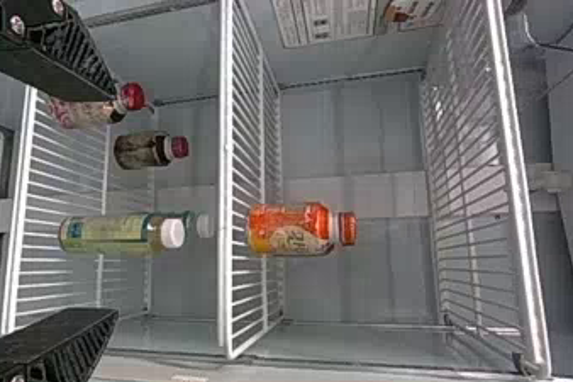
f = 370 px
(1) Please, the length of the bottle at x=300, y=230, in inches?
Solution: 5.1 inches.
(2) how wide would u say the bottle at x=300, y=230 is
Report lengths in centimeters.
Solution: 6.2 centimeters.
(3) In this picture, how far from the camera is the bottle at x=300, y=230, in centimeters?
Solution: 44.0 centimeters.
